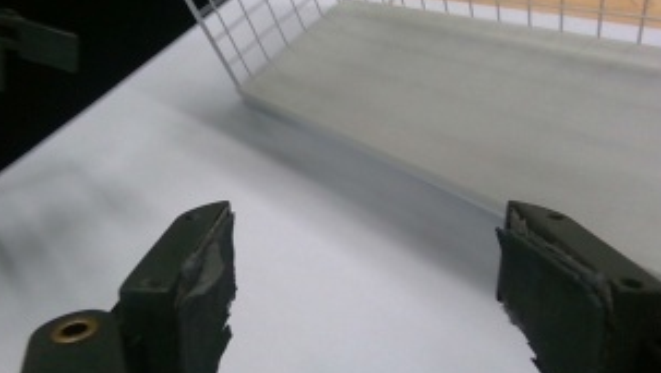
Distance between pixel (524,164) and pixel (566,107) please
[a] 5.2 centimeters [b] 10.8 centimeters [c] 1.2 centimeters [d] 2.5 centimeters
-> a
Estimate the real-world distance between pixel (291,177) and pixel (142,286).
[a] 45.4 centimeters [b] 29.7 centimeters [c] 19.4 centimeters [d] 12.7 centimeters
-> b
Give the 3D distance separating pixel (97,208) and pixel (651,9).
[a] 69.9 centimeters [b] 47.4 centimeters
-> b
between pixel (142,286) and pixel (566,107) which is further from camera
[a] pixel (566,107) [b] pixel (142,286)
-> a
